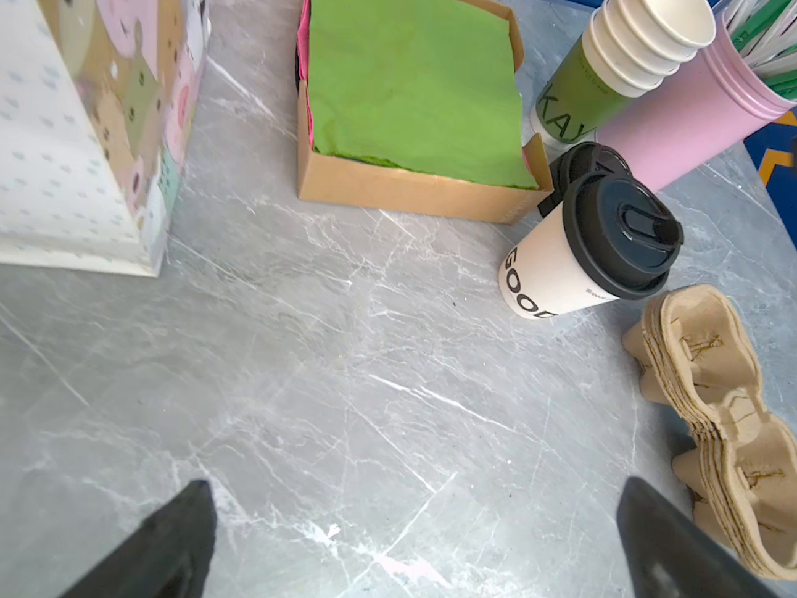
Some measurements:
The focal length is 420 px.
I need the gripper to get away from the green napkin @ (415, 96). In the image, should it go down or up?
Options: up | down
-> down
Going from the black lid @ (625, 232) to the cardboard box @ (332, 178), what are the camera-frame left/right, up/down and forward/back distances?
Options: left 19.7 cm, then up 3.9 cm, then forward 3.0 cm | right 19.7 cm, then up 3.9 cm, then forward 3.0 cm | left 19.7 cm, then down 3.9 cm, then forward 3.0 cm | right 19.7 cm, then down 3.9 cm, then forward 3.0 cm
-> left 19.7 cm, then up 3.9 cm, then forward 3.0 cm
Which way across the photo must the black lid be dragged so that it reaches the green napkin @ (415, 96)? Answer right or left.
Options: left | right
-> left
